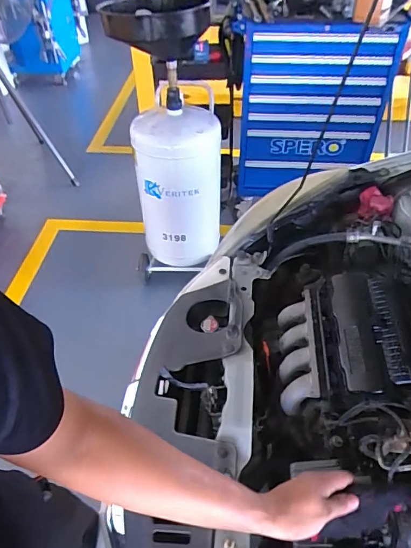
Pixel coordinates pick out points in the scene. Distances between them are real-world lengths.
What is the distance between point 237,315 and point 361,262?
0.387 meters

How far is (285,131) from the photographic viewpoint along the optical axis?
2067mm

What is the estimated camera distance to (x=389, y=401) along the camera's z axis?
648 mm

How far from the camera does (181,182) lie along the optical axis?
5.752 ft

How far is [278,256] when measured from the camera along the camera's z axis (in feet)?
3.462

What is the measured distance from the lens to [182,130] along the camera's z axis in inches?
67.08

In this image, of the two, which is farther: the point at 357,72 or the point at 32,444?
the point at 357,72

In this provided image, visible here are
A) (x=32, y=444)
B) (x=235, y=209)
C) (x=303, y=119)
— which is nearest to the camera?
(x=32, y=444)

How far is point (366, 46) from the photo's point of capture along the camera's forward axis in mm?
1724

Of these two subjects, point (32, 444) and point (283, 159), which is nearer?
point (32, 444)

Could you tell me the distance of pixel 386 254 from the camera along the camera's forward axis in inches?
40.48

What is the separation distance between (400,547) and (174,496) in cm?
37.5

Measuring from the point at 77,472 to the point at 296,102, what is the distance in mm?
1914

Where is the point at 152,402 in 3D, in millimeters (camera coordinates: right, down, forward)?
(-104, 253, 755)

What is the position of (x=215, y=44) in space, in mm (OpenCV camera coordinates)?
(49, -1022, 2099)

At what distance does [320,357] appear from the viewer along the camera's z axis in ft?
2.554

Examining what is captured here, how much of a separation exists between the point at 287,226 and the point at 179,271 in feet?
3.208

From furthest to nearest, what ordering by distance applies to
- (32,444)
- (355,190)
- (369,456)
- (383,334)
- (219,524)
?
1. (355,190)
2. (383,334)
3. (369,456)
4. (219,524)
5. (32,444)

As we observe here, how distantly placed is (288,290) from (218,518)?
80.2cm

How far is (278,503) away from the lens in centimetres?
43.3

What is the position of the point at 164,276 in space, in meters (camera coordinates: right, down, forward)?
(-0.209, 0.029, 2.102)

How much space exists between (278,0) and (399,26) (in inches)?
18.63
